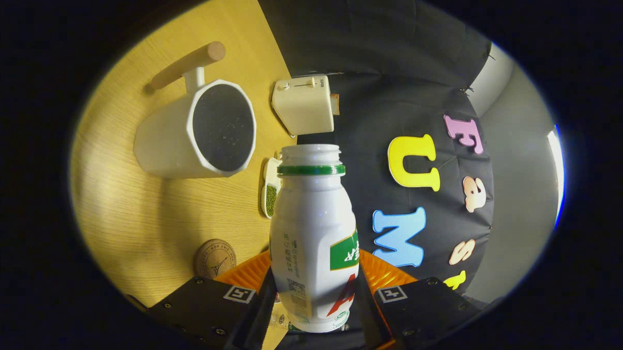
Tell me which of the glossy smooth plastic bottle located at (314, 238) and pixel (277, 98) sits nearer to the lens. glossy smooth plastic bottle located at (314, 238)
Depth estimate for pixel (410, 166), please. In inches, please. 25.5
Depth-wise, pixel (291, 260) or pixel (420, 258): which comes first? pixel (291, 260)
